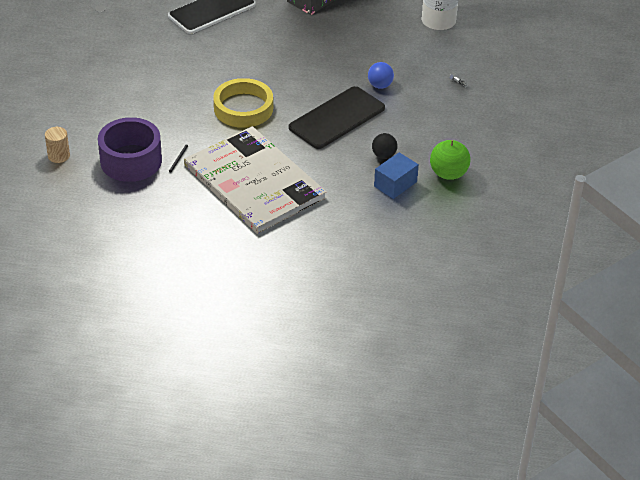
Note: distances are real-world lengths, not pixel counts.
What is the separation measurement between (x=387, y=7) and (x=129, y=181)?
0.618 metres

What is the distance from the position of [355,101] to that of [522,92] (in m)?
0.278

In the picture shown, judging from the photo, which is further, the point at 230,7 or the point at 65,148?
the point at 230,7

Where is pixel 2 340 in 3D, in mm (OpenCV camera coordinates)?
(-431, 136, 1969)

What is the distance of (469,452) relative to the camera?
6.072 feet

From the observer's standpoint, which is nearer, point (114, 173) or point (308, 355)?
point (308, 355)

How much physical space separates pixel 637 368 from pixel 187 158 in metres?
1.140

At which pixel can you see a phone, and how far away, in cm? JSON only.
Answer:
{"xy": [207, 13], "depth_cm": 250.4}

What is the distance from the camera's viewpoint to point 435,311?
202.5 centimetres

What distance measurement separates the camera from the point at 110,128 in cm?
222.1

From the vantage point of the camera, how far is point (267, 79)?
2390 millimetres

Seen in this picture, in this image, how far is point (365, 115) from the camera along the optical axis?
231.6cm

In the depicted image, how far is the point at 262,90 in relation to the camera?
7.672ft

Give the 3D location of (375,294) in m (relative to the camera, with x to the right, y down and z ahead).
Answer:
(0.078, 0.077, 2.046)

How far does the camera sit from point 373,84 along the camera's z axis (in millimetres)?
2362

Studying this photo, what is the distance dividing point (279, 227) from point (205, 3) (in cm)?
56.8

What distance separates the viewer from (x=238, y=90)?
7.728 feet

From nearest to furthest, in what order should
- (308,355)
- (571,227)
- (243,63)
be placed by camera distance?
(571,227)
(308,355)
(243,63)
